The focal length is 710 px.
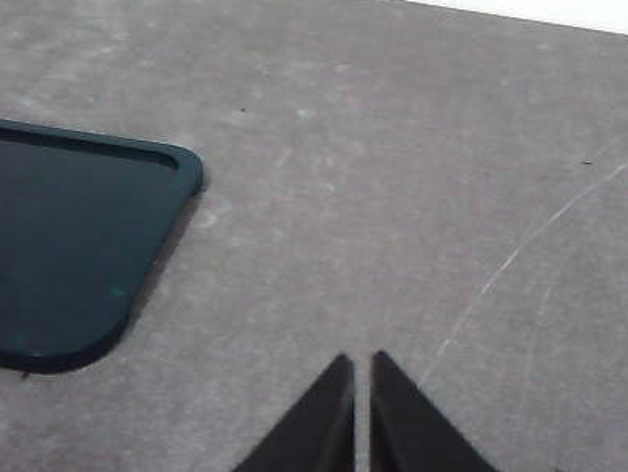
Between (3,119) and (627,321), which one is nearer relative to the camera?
(627,321)

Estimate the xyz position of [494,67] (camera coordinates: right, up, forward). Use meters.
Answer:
(0.148, 0.139, 0.571)

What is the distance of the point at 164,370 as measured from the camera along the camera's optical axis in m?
0.276

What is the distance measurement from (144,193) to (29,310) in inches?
3.73

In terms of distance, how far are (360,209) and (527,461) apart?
0.164 metres

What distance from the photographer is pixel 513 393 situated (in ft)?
0.926

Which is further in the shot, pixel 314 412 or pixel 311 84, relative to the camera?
pixel 311 84

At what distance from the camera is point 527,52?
23.97 inches

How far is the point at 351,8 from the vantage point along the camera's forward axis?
64.8cm

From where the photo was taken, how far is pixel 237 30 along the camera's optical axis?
57.0 centimetres

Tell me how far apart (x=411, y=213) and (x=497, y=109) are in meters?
0.167

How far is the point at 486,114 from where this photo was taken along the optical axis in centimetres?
49.6

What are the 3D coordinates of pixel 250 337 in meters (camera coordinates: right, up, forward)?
(-0.026, -0.041, 0.293)

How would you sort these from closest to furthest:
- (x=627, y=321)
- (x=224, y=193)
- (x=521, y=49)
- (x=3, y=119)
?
(x=627, y=321)
(x=224, y=193)
(x=3, y=119)
(x=521, y=49)

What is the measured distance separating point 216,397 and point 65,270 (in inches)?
3.68

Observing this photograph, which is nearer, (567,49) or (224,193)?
(224,193)

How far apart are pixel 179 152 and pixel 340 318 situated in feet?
0.471

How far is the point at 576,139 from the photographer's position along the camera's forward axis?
479mm

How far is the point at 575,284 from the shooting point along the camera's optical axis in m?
0.345

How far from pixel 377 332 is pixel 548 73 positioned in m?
0.364

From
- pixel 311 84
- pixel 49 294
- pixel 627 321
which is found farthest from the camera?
pixel 311 84

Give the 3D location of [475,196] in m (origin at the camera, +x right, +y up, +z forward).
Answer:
(0.093, 0.023, 0.403)

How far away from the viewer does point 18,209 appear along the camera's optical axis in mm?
343
